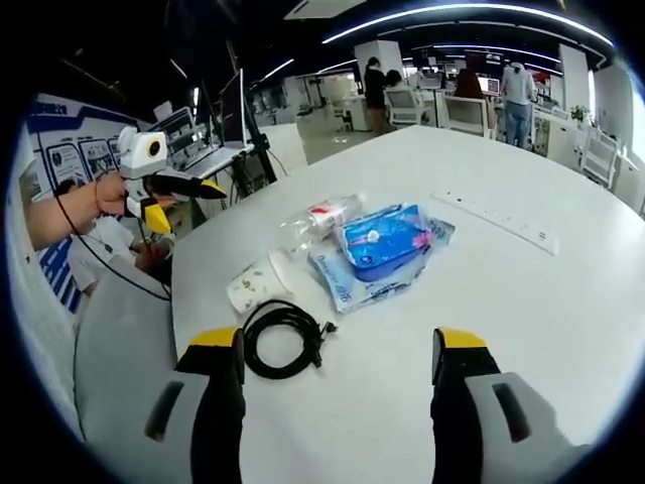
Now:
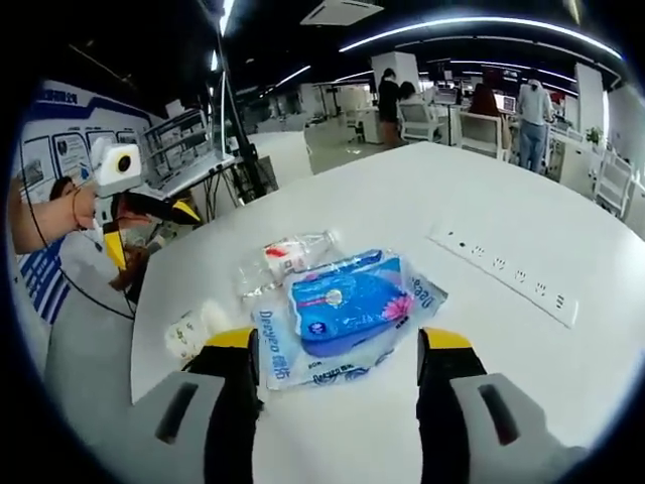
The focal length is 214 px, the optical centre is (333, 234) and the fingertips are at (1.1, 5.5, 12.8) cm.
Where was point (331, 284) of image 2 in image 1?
[370, 227]
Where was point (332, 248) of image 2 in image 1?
[360, 207]
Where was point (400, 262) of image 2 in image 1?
[418, 208]
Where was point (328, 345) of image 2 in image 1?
[376, 271]
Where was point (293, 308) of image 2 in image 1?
[344, 248]
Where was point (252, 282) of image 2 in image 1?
[300, 238]
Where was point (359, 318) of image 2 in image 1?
[394, 249]
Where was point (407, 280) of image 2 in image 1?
[424, 220]
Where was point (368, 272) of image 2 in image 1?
[395, 217]
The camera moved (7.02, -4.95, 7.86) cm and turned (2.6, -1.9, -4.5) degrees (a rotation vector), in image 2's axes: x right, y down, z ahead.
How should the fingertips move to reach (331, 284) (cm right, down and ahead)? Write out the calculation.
Same point in image 1: (370, 227)
Lens distortion: small
Corrected for the turn = (370, 227) rotated by (-2.6, 1.9, 4.5) degrees = (377, 240)
Parallax in x = 377 − 331 = 46 px
Pixels from centre = 377 − 333 = 44 px
Depth = (focal length × move right − pixels from centre × move ahead) / parallax = (214 × 7.02 − 44 × 7.86) / 46 = (1502.28 − 345.84) / 46 = 1156.44 / 46 = 25.1 cm
Right of the camera ≈ -0.3 cm
Down from the camera ≈ 6.0 cm
Offset = (right, down, depth) − fingertips = (-0.3, 6.0, 25.1) − (1.1, 5.5, 12.8) = (-1.4, 0.5, 12.3) cm
Is that point where the fingertips would close? no
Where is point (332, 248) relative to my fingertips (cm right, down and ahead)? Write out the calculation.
Same point in image 1: (360, 207)
Lens distortion: small
Corrected for the turn = (360, 207) rotated by (-2.6, 1.9, 4.5) degrees = (369, 219)
Parallax in x = 369 − 332 = 37 px
Pixels from centre = 369 − 333 = 36 px
Depth = (focal length × move right − pixels from centre × move ahead) / parallax = (214 × 7.02 − 36 × 7.86) / 37 = (1502.28 − 282.96) / 37 = 1219.32 / 37 = 33.0 cm
Right of the camera = (x − centre x) × depth / focal length = (332 − 333) × 33.0 / 214 = -0.2 cm
Down from the camera = (y − centre y) × depth / focal length = (248 − 234) × 33.0 / 214 = 2.2 cm
Offset = (right, down, depth) − fingertips = (-0.2, 2.2, 33.0) − (1.1, 5.5, 12.8) = (-1.3, -3.3, 20.2) cm
Is that point where the fingertips would close? no
